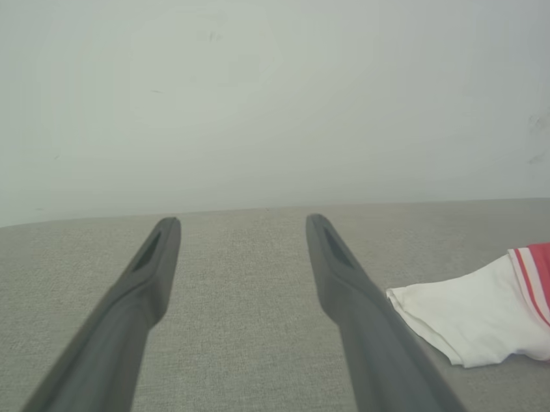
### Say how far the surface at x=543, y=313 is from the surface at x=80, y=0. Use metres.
It comes to 0.708m.

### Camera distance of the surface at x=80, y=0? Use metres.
It's roughly 0.479m from the lens.

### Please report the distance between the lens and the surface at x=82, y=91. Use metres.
Looks like 0.536m.

